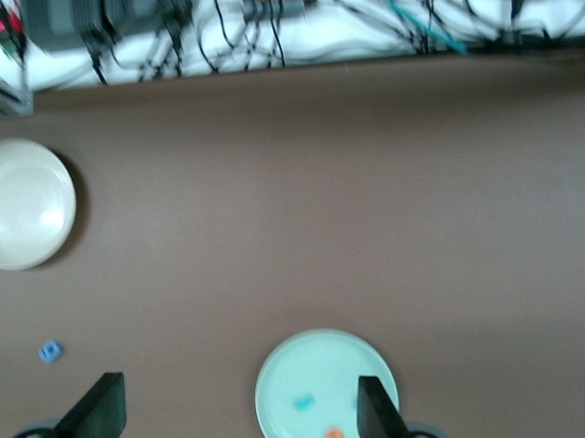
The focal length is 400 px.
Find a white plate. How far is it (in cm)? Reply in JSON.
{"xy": [14, 191], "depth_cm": 62.7}
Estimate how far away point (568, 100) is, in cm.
56.4
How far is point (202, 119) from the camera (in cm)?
61.3
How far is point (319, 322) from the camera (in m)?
0.580
